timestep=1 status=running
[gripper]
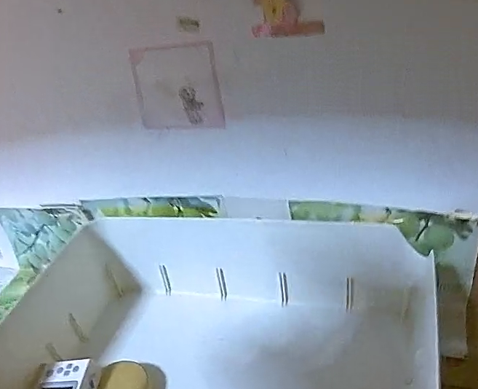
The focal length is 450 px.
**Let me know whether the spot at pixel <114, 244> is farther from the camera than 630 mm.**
No.

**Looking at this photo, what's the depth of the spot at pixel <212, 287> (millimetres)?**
That's 417 mm.

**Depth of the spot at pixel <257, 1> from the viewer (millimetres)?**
Close to 290 mm.

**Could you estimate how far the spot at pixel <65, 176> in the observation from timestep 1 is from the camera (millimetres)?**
Roughly 430 mm from the viewpoint.

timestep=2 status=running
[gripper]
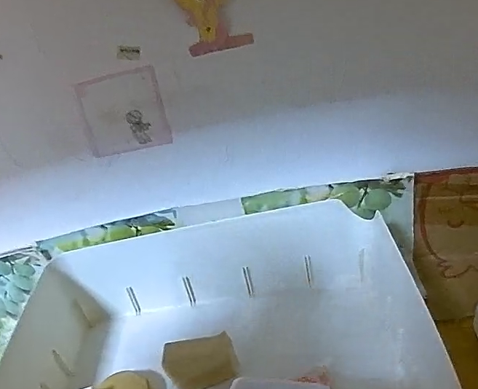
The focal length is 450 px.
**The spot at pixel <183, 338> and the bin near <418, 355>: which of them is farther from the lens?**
I think the spot at pixel <183, 338>.

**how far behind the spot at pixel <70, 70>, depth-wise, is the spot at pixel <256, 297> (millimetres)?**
76 mm.

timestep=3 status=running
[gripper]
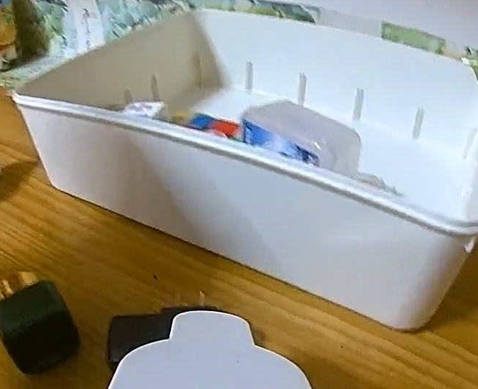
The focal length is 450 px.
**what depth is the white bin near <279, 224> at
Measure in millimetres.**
Looks like 228 mm.

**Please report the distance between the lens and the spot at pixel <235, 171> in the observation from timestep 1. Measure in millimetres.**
It's about 368 mm away.

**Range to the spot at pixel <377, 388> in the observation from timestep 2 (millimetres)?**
It's 306 mm away.

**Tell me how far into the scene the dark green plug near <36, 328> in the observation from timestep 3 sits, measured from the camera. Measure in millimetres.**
Around 189 mm.

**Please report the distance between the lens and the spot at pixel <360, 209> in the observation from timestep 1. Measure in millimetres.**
Depth: 340 mm.

